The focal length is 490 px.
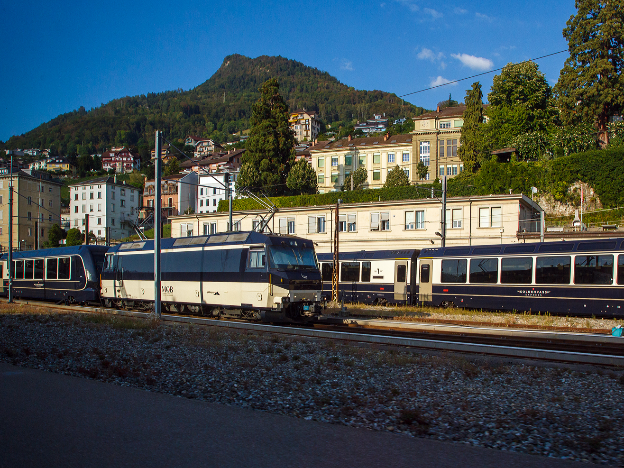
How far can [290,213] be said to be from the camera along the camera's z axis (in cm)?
5165

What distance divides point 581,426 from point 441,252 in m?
19.1

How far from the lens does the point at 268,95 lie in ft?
199

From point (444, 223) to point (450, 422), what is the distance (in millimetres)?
25135

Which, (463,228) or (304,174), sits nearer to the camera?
(463,228)

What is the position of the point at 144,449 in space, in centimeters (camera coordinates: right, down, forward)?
(-189, 244, 551)

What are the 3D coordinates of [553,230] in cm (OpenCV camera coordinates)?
(1947, -31, 3939)

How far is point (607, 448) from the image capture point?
18.9 feet

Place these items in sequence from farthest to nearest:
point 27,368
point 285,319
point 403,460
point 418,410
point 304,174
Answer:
point 304,174
point 285,319
point 27,368
point 418,410
point 403,460

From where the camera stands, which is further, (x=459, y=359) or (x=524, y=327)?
(x=524, y=327)

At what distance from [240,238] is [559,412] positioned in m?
13.7

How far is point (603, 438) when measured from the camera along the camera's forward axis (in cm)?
608

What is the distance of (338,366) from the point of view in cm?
1046

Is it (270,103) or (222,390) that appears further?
(270,103)

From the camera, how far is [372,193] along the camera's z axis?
5012 centimetres

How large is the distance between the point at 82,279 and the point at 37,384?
2009 cm

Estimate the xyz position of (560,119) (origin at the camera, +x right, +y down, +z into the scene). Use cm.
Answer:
(2533, -1169, 4979)

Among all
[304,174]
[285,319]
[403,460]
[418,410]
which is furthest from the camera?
[304,174]

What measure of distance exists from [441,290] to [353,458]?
20796 mm

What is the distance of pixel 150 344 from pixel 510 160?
43823 millimetres

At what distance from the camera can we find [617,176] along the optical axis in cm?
4232

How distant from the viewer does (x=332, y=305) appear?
27333mm

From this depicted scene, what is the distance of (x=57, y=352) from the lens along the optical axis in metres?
12.2
